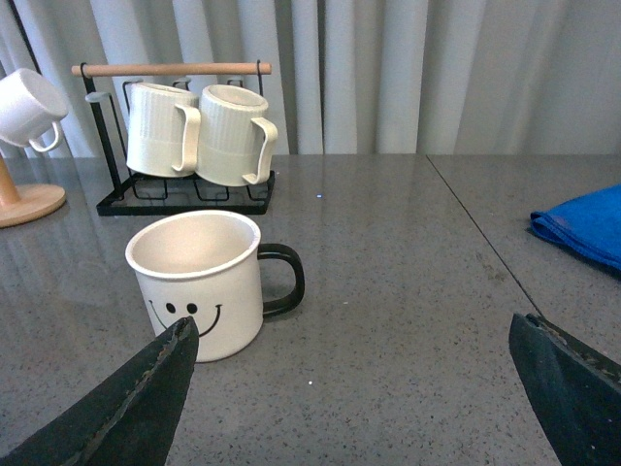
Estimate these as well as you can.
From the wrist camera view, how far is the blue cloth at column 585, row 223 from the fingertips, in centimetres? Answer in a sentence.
The gap from the gripper tips to the blue cloth at column 585, row 223 is around 44.2 centimetres.
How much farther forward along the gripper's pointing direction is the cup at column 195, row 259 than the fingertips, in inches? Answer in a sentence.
The cup at column 195, row 259 lies ahead of the gripper tips, along the gripper axis, by 7.8 inches.
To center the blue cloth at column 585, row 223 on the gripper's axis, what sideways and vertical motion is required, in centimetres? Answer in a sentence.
To line the gripper up with the blue cloth at column 585, row 223 in its own frame, it should move 29.6 centimetres to the right and 13.0 centimetres down.
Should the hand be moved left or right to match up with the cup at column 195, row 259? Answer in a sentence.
To center on the cup at column 195, row 259, the arm must translate left.
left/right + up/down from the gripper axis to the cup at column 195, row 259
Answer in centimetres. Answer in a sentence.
The in-plane displacement from the gripper axis to the cup at column 195, row 259 amounts to 10.6 centimetres to the left and 11.0 centimetres down.
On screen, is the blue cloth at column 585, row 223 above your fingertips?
Yes.
